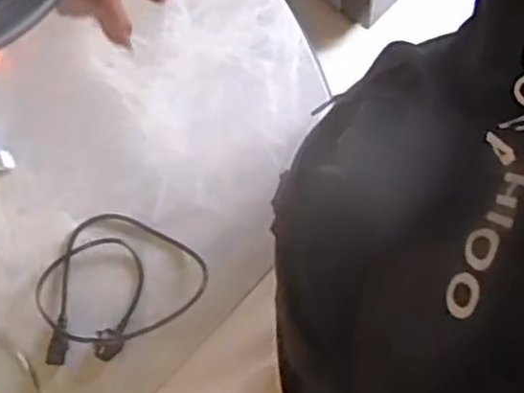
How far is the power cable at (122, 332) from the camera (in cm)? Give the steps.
Edges: (35, 287), (206, 287)
Real size ≈ 20.3 cm
Size in the image = 206 - 35 = 171 px
Focal length ≈ 760 px
Depth = focal length × real size / size in the image = 760 × 20.3 / 171 = 90.2 cm
